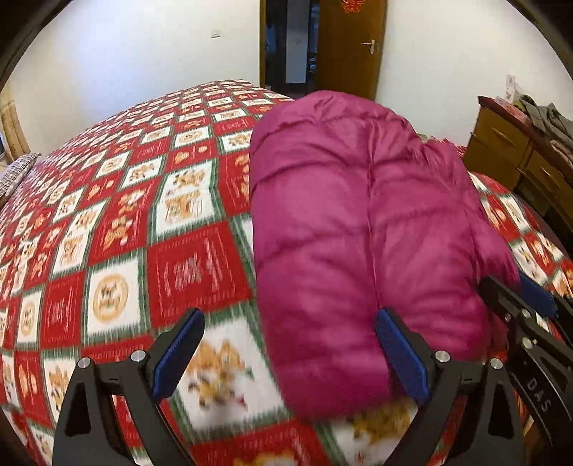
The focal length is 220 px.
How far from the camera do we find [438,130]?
1414 mm

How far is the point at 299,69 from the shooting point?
2.940 meters

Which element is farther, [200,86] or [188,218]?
[200,86]

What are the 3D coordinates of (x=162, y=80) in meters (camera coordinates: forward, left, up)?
(1.313, 1.140, 1.496)

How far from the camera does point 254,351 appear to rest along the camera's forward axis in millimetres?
135

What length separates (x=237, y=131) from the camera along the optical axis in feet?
1.246

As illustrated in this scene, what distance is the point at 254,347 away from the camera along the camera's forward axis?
0.137 meters

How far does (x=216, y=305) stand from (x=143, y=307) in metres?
0.068

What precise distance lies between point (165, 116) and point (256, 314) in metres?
0.690

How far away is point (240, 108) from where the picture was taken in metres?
0.493

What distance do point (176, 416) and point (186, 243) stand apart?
0.152 meters

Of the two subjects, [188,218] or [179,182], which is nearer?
[188,218]

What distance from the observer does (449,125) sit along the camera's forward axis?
127.7 centimetres

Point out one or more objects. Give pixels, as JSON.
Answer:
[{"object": "magenta puffer jacket", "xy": [358, 222]}]

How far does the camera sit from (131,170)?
0.308 meters

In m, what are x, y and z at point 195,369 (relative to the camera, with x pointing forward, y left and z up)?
(0.123, 0.063, -0.082)

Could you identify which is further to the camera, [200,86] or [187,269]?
[200,86]

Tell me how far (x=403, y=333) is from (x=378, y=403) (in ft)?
0.140
